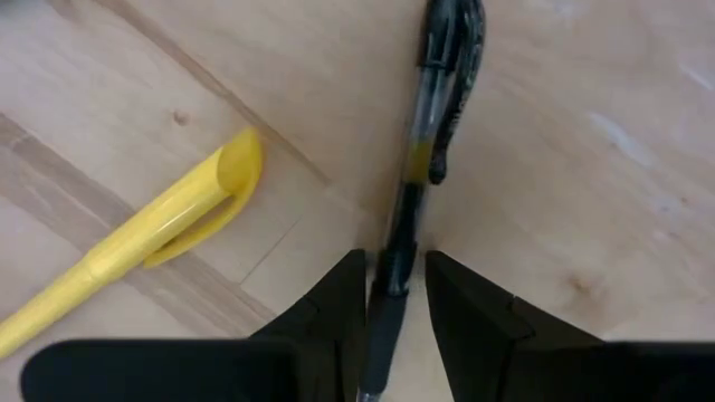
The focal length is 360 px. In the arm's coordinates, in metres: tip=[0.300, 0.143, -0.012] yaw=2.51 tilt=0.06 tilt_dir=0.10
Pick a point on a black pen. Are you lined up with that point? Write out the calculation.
Black pen: at (419, 178)
Spot straight below the gripper: (394, 263)
Error right in the image ≈ 0.005 m
Error up in the image ≈ 0.029 m
Image right, in the arm's axes = (cos(yaw), sin(yaw)) = (cos(2.51), sin(2.51)) = (-0.807, 0.590)
Image up, in the arm's axes = (-sin(yaw), cos(yaw)) = (-0.590, -0.807)
Move = error right · image right + error up · image up = 0.005 · (-0.807, 0.590) + 0.029 · (-0.590, -0.807) = (-0.021, -0.020) m
New position = tip + move = (0.300, 0.143) + (-0.021, -0.020) = (0.279, 0.123) m
Length of the move = √((-0.021)² + (-0.020)²) = 0.029 m
Lined up (within 0.02 m)? 0.029 ≥ 0.02, so no
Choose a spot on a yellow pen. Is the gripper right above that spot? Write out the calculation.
Yellow pen: at (133, 251)
Spot straight below the gripper: (394, 263)
Error right in the image ≈ -0.072 m
Error up in the image ≈ 0.009 m
Image right, in the arm's axes = (cos(yaw), sin(yaw)) = (cos(2.51), sin(2.51)) = (-0.807, 0.590)
Image up, in the arm's axes = (-sin(yaw), cos(yaw)) = (-0.590, -0.807)
Move = error right · image right + error up · image up = -0.072 · (-0.807, 0.590) + 0.009 · (-0.590, -0.807) = (0.053, -0.050) m
New position = tip + move = (0.300, 0.143) + (0.053, -0.050) = (0.353, 0.093) m
Length of the move = √(0.053² + (-0.050)²) = 0.073 m
Lined up (within 0.02 m)? 0.073 ≥ 0.02, so no
